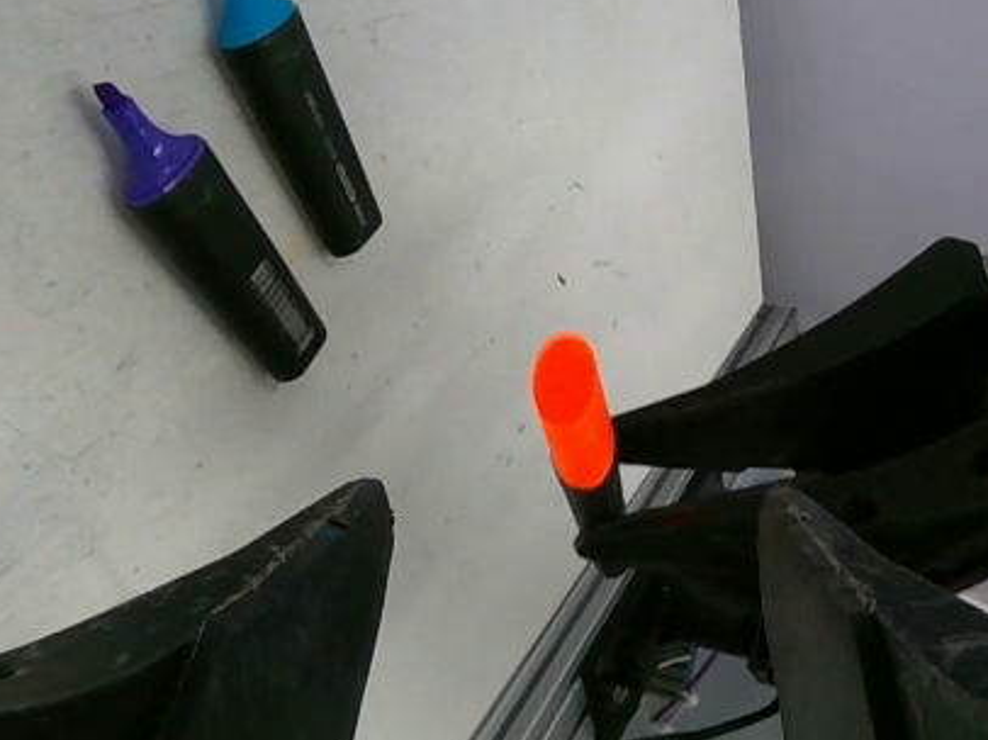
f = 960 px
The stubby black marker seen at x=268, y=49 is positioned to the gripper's left.
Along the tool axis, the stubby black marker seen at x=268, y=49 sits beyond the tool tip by 0.16 m.
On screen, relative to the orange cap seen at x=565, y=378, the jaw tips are lower.
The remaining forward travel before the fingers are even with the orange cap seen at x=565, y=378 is 0.07 m.
